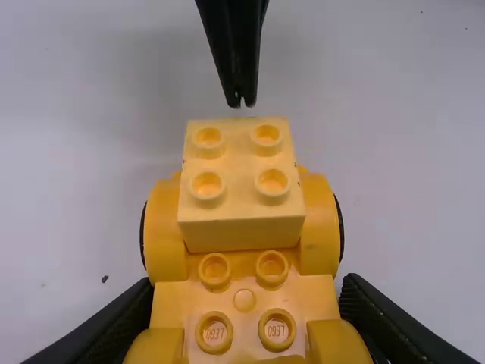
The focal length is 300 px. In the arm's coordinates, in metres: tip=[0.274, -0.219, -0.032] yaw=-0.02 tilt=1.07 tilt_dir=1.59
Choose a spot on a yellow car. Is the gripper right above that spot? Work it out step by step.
Yellow car: at (244, 283)
Going straight down, the gripper lands at: (250, 292)
Error right in the image ≈ -0.001 m
Error up in the image ≈ -0.001 m
Image right, in the arm's axes = (cos(yaw), sin(yaw)) = (cos(-0.02), sin(-0.02)) = (1.000, -0.020)
Image up, in the arm's axes = (-sin(yaw), cos(yaw)) = (0.020, 1.000)
Move = error right · image right + error up · image up = -0.001 · (1.000, -0.020) + (-0.001) · (0.020, 1.000) = (-0.001, -0.001) m
New position = tip + move = (0.274, -0.219) + (-0.001, -0.001) = (0.273, -0.220) m
Length of the move = √((-0.001)² + (-0.001)²) = 0.001 m
Lined up (within 0.02 m)? 0.001 < 0.02, so yes
